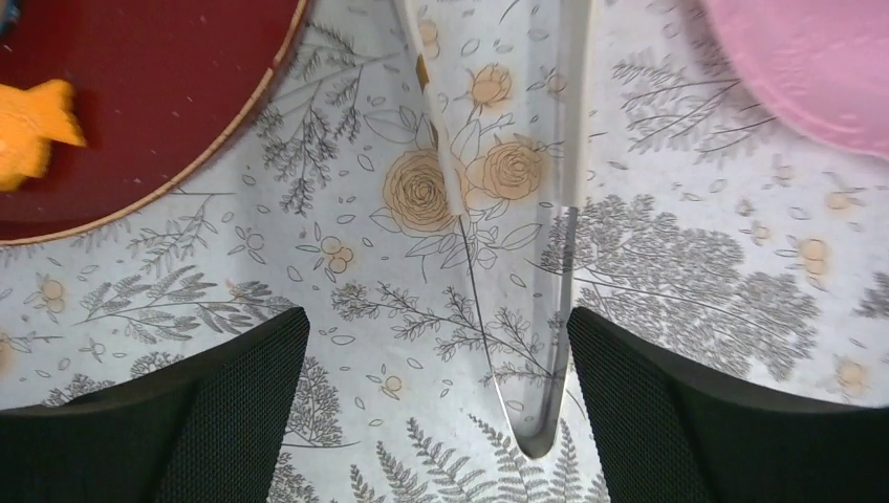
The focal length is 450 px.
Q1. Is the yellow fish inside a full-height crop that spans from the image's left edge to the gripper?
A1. yes

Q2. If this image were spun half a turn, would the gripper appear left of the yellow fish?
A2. yes

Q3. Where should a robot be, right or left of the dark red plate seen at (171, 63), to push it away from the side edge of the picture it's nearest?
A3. left

